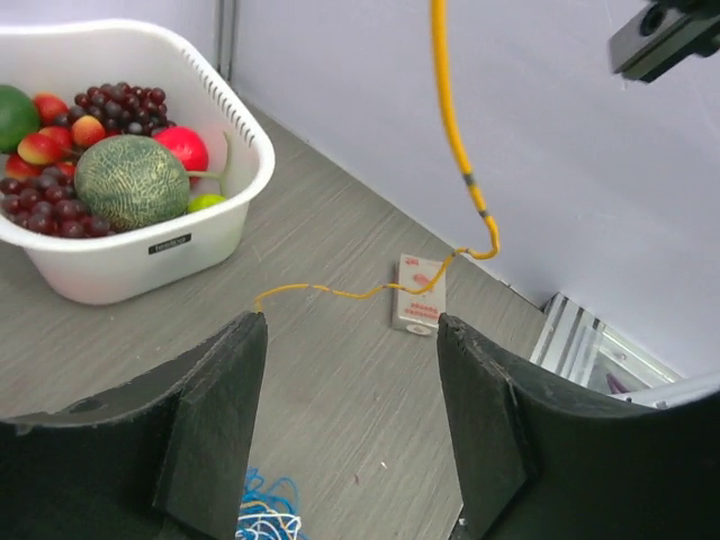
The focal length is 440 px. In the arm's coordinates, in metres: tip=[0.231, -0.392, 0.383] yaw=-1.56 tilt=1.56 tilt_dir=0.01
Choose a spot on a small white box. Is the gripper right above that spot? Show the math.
Small white box: at (416, 312)
Where the gripper would land: (253, 520)
Offset right in the image ≈ 0.175 m
Offset up in the image ≈ 0.250 m
Image right, in the arm's axes = (cos(yaw), sin(yaw)) = (cos(-1.56), sin(-1.56)) = (0.011, -1.000)
Image up, in the arm's axes = (-sin(yaw), cos(yaw)) = (1.000, 0.011)
Move = offset right × image right + offset up × image up = 0.175 × (0.011, -1.000) + 0.250 × (1.000, 0.011) = (0.252, -0.172) m
New position = tip + move = (0.231, -0.392) + (0.252, -0.172) = (0.483, -0.564) m
Distance to move = √(0.252² + (-0.172)²) = 0.305 m
Lined up (within 0.02 m)? 0.305 ≥ 0.02, so no
